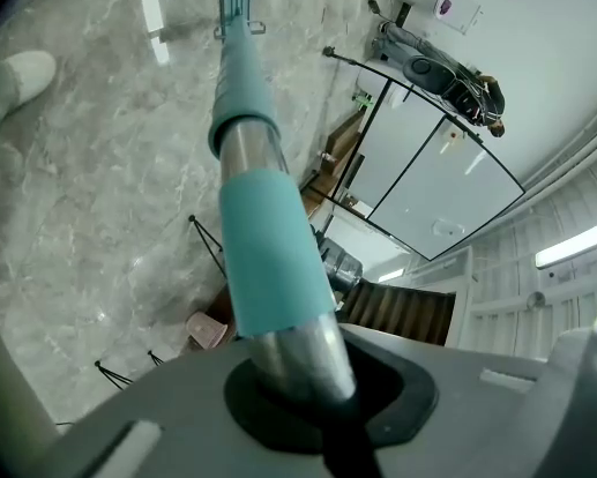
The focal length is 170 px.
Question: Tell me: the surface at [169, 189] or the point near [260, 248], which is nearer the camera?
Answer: point near [260, 248]

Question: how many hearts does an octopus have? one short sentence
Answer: An octopus has three hearts.

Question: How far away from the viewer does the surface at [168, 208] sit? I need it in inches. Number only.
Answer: 24.4

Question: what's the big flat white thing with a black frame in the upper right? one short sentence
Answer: It looks like a whiteboard on a black stand.

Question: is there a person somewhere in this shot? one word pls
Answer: Yes

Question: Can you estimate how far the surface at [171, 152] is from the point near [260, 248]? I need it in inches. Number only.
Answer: 26.3

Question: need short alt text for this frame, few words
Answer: Teal and silver pole in an indoor room

